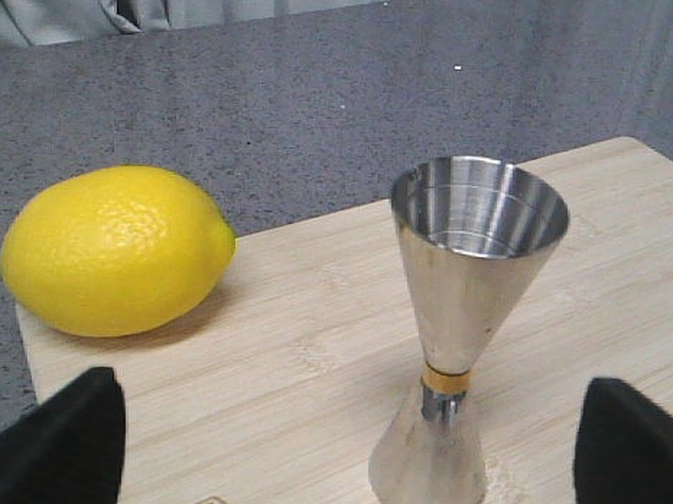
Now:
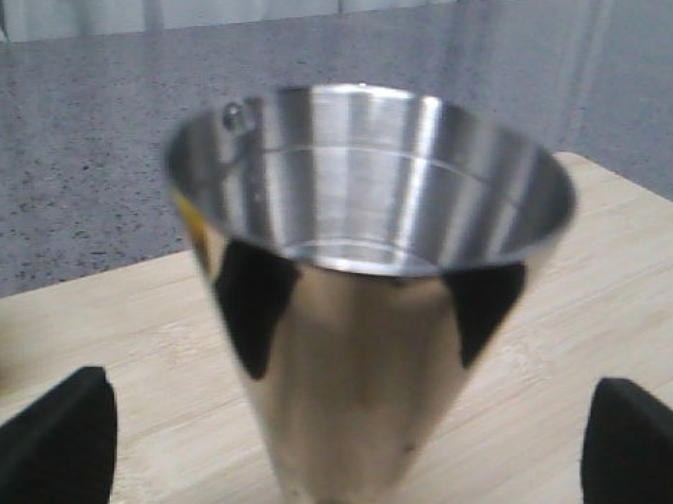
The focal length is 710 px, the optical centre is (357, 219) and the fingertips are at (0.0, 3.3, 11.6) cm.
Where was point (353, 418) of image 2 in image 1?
[464, 312]
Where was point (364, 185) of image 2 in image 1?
[474, 204]
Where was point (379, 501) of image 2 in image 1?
[472, 356]
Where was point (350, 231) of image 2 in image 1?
[465, 226]
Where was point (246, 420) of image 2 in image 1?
[381, 327]
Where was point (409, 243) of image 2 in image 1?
[494, 234]
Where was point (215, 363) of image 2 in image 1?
[359, 291]
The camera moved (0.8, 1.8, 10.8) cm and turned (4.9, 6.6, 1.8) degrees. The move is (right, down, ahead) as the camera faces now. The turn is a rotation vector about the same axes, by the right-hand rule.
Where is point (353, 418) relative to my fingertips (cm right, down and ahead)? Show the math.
Match in image 1: (464, 312)
Lens distortion: small
With the camera's turn undone = (464, 312) rotated by (-4.9, -6.6, -1.8) degrees = (386, 371)
Shift in y = 371 - 418 = -47 px
Pixels from centre = 371 - 219 = 152 px
Depth = (focal length * move down - pixels from centre * move ahead) / shift = (710 * 1.8 - 152 * 10.8) / (-47) = (1278 - 1641.6) / (-47) = -363.6 / (-47) = 7.7 cm
Right of the camera = (x - centre x) * depth / focal length = (353 - 357) * 7.7 / 710 = 0.0 cm
Down from the camera = (y - centre y) * depth / focal length = (418 - 219) * 7.7 / 710 = 2.2 cm
Offset = (right, down, depth) - fingertips = (0.0, 2.2, 7.7) - (0.0, 3.3, 11.6) = (0.0, -1.1, -3.9) cm
Between the fingers? no
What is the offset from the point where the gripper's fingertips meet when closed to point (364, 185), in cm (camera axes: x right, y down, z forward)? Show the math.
Match in image 1: (474, 204)
Lens distortion: small
With the camera's turn undone = (474, 204) rotated by (-4.9, -6.6, -1.8) degrees = (392, 262)
Shift in y = 262 - 185 = 77 px
Pixels from centre = 262 - 219 = 43 px
Depth = (focal length * move down - pixels from centre * move ahead) / shift = (710 * 1.8 - 43 * 10.8) / 77 = (1278 - 464.4) / 77 = 813.6 / 77 = 10.6 cm
Right of the camera = (x - centre x) * depth / focal length = (364 - 357) * 10.6 / 710 = 0.1 cm
Down from the camera = (y - centre y) * depth / focal length = (185 - 219) * 10.6 / 710 = -0.5 cm
Offset = (right, down, depth) - fingertips = (0.1, -0.5, 10.6) - (0.0, 3.3, 11.6) = (0.1, -3.8, -1.0) cm
Between the fingers? no
